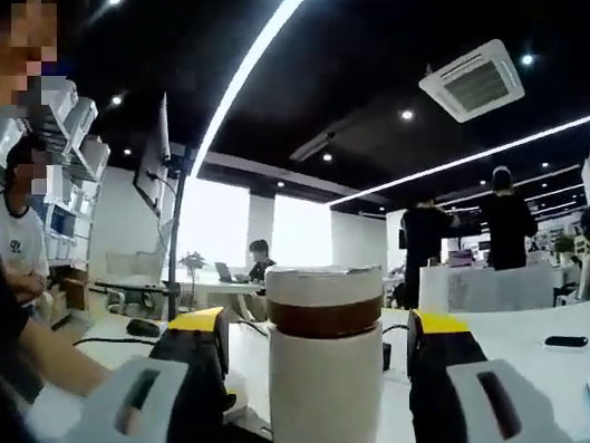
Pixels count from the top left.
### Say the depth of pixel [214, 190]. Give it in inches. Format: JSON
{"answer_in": 177.0}

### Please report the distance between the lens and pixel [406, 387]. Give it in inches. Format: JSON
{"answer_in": 11.5}

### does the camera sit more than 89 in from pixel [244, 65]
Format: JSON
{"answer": false}

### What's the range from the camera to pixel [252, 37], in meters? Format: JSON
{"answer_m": 1.717}

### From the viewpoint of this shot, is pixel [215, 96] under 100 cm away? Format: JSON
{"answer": false}

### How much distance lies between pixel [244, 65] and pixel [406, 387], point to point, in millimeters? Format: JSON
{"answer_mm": 2232}

